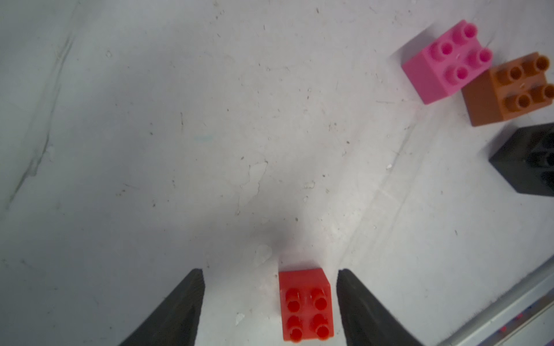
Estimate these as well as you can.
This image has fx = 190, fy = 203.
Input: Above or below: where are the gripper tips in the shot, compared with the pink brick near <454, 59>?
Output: In the shot, the gripper tips are below the pink brick near <454, 59>.
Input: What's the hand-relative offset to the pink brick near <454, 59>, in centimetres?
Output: About 11.1 cm right, 9.1 cm up and 7.1 cm forward.
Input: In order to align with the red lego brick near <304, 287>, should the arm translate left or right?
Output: Should be right.
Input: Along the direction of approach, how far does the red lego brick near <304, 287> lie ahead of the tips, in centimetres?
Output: About 1.5 cm, forward only.
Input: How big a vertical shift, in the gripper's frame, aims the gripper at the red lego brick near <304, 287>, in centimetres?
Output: 2.7 cm down.
